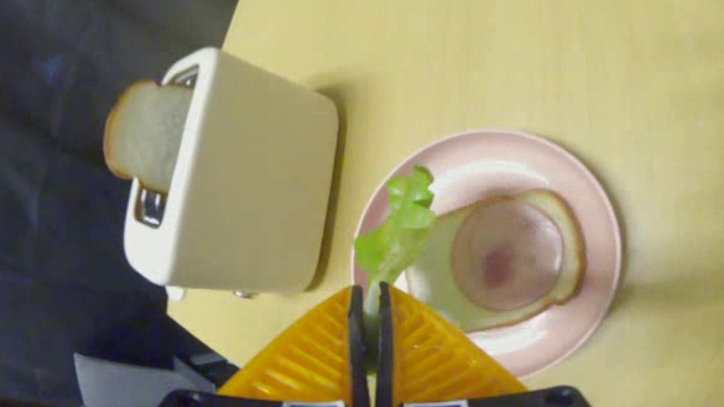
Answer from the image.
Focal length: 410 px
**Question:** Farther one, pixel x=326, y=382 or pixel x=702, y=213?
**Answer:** Pixel x=702, y=213.

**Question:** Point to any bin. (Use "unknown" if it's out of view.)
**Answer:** unknown

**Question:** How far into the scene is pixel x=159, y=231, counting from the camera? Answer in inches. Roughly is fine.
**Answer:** 11 inches.

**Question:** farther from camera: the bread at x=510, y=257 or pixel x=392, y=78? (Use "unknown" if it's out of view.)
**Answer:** Pixel x=392, y=78.

